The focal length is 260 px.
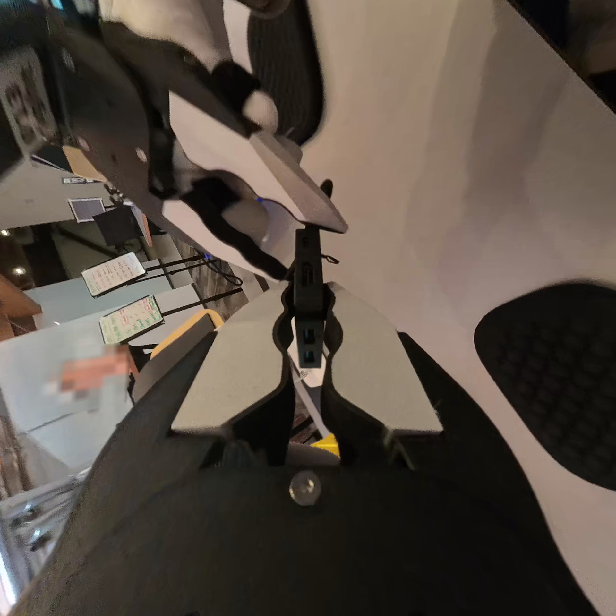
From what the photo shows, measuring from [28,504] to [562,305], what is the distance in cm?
398.2

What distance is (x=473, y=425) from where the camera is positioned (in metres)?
0.06

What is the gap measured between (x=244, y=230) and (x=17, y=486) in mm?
4907

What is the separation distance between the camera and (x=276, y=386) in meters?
0.07

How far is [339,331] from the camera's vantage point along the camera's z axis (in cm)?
9.4

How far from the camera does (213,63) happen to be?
13.8 centimetres

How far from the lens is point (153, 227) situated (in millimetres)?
2803

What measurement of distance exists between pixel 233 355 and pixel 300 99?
0.39m

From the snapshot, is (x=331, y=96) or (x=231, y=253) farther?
(x=331, y=96)

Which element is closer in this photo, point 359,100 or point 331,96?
point 359,100

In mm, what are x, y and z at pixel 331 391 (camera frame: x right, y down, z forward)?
(6, 23, 72)

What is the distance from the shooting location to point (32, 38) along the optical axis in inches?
4.41

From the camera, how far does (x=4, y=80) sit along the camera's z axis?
103 millimetres

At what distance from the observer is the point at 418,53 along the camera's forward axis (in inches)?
9.42

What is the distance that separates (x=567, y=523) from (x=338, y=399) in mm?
416

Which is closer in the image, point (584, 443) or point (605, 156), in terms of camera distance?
point (605, 156)

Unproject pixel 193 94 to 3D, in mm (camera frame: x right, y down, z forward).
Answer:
(-51, -94, 114)

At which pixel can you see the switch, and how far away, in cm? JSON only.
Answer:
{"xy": [308, 293], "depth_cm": 11.1}
